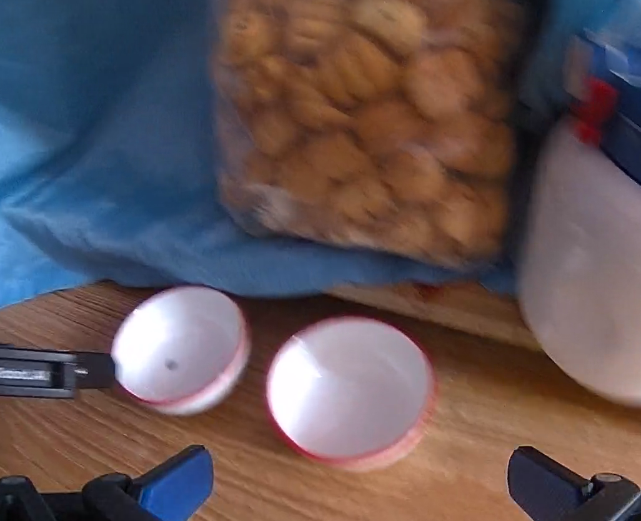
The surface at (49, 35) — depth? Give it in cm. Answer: 25.2 centimetres.
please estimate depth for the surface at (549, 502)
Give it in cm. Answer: 9.4 centimetres.
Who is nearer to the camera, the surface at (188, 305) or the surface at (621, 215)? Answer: The surface at (621, 215).
